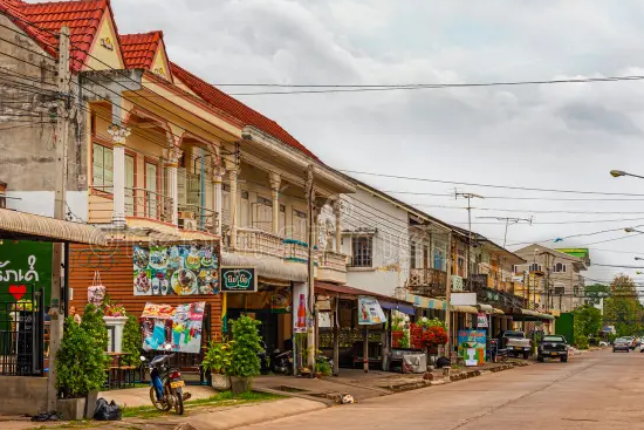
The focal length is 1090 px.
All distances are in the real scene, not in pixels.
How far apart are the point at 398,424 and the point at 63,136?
783 cm

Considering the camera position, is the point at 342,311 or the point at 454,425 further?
the point at 342,311

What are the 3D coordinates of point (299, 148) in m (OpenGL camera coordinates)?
(-0.92, 2.67, -43.51)

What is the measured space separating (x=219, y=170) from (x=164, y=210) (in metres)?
3.18

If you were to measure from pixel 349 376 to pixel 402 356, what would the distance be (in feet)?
18.4

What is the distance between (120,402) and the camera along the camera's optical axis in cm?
2137

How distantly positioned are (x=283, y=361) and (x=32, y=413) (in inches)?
619

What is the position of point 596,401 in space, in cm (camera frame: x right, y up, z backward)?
(678, -460, -2724)

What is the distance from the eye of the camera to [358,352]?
42584mm

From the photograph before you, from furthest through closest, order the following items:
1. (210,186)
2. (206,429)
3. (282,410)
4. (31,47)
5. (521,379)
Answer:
(521,379)
(210,186)
(31,47)
(282,410)
(206,429)

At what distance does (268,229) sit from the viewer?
40.5m

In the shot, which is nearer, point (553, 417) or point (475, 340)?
point (553, 417)

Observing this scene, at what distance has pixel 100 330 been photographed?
60.2 feet

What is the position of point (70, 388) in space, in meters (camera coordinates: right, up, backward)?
(-4.23, -2.92, -18.12)

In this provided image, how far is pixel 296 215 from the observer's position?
44477 millimetres

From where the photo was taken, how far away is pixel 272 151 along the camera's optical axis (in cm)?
3664

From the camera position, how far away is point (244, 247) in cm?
3572

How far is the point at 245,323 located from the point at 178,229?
700cm

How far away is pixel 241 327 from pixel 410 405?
4.35 m

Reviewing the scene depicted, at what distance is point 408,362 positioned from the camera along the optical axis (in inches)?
1611

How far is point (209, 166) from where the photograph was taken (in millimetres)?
34345

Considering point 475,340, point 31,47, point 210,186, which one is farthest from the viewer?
point 475,340

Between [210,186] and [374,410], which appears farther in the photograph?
[210,186]
